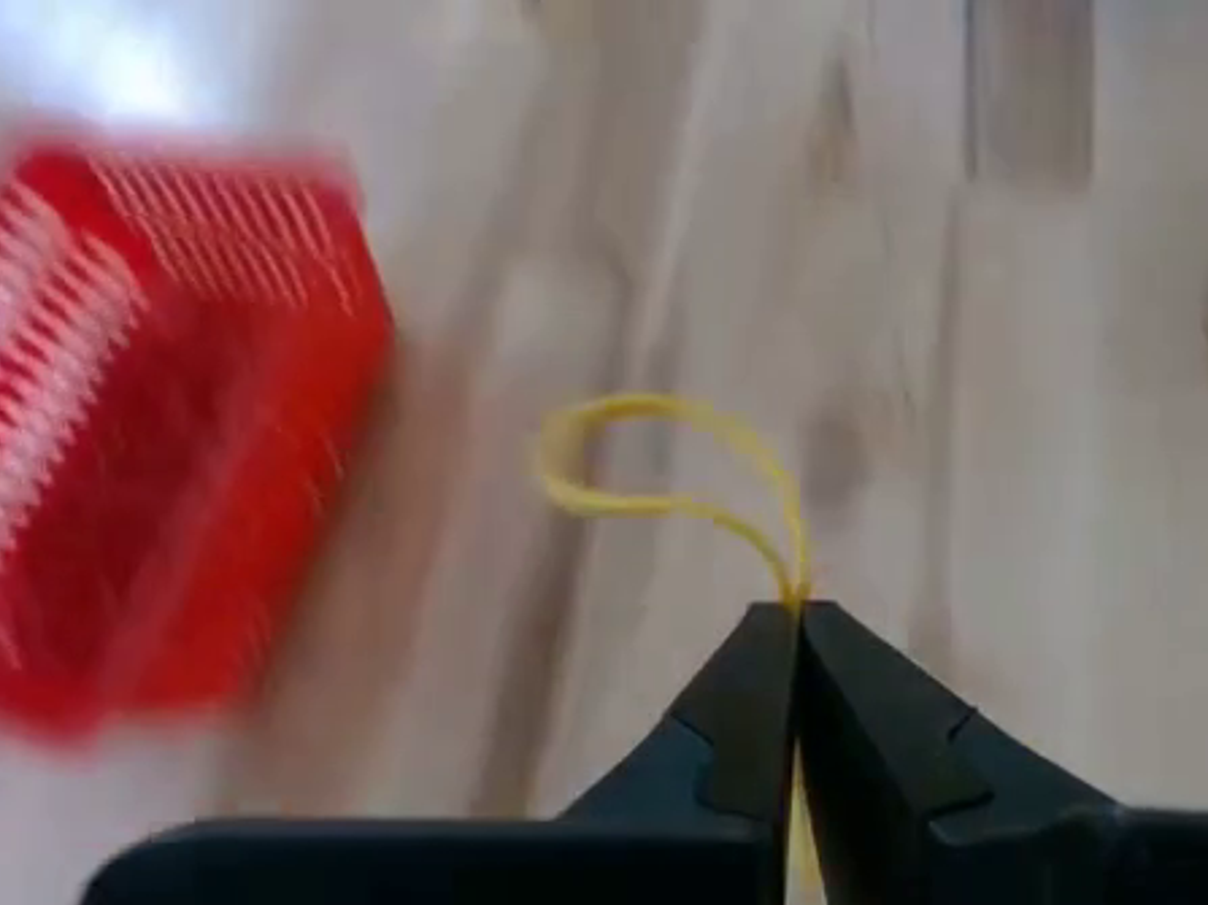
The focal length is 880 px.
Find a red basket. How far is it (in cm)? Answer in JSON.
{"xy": [109, 401], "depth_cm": 26.7}
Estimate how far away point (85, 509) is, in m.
0.26
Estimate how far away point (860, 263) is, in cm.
26.5
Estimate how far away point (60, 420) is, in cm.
26.3
